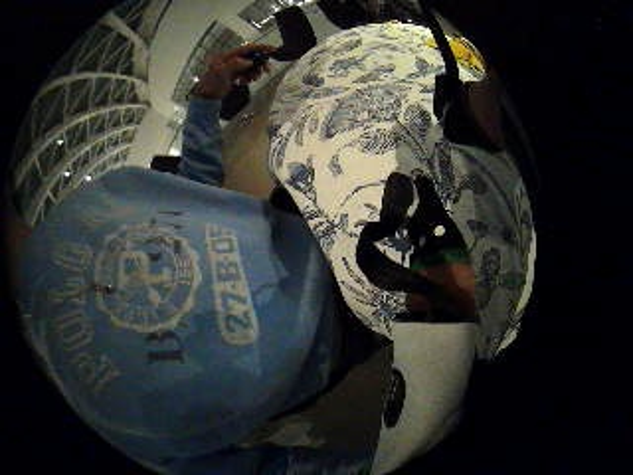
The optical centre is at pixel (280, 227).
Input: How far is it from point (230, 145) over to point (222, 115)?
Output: 0.53 m
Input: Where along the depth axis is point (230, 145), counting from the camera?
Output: 2.31 m
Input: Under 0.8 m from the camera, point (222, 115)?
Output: no
